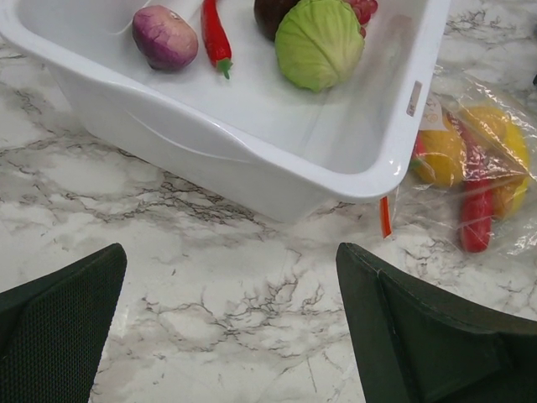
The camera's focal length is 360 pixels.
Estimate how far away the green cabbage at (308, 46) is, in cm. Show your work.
True size: about 9.7 cm
Endpoints: (275, 46), (363, 46)
Size in the image = 363 - 275 = 88 px
Distance = focal length * true size / size in the image = 360 * 9.7 / 88 = 39.7 cm
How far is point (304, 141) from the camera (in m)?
0.424
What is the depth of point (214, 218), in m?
0.372
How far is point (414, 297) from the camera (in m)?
0.089
